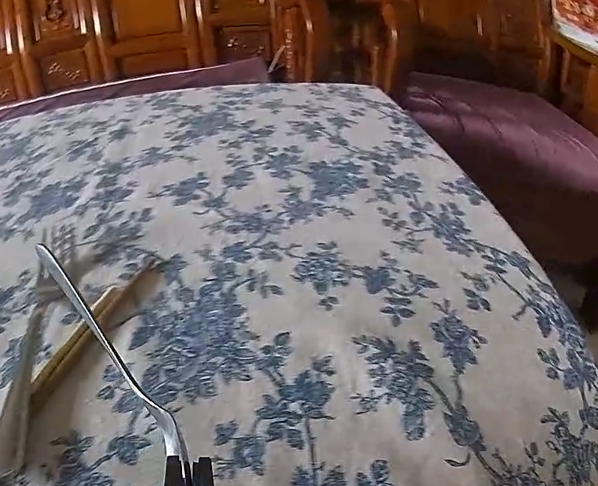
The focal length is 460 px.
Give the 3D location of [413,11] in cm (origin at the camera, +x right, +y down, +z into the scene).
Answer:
(20.2, -38.1, 67.2)

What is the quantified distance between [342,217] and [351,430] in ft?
0.550

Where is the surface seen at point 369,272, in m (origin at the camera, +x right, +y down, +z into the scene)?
(0.042, 0.016, 0.273)

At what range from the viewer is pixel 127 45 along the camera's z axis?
3.623ft

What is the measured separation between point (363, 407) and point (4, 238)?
0.281 meters

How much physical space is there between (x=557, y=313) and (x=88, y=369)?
0.275 metres

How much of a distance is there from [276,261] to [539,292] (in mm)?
173

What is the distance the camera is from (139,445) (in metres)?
0.170

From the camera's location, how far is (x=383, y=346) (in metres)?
0.225

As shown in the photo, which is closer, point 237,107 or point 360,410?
point 360,410

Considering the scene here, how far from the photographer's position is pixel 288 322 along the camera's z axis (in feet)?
0.773

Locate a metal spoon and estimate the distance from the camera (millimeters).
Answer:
(109,344), 213 millimeters

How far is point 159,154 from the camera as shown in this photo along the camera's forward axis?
41.0 centimetres

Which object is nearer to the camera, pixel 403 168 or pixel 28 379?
pixel 28 379

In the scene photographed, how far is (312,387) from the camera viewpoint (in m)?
0.202

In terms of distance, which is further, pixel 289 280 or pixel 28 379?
pixel 289 280

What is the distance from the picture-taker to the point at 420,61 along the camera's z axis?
120.5cm

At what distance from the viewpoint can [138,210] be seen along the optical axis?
1.069ft
